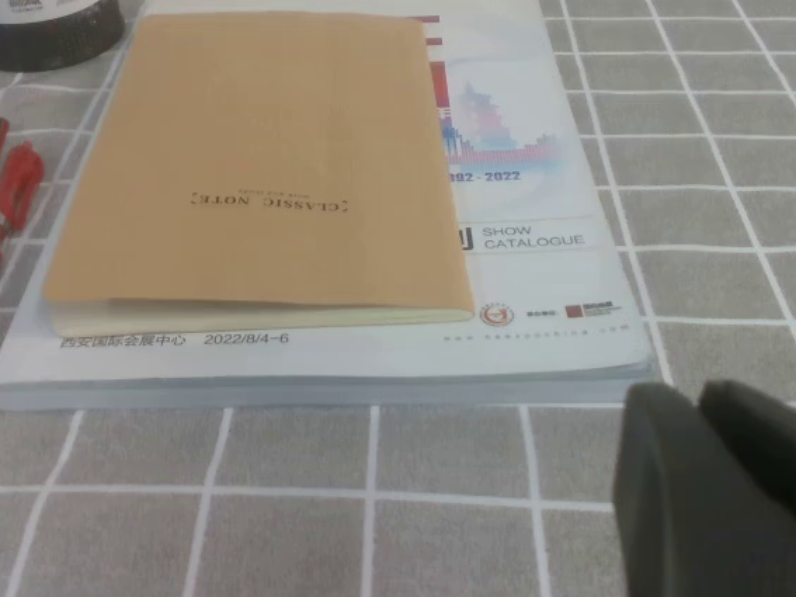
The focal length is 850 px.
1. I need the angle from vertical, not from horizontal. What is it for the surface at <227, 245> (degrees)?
85°
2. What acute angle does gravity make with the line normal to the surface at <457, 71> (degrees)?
1°
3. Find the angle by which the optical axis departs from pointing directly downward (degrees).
46°
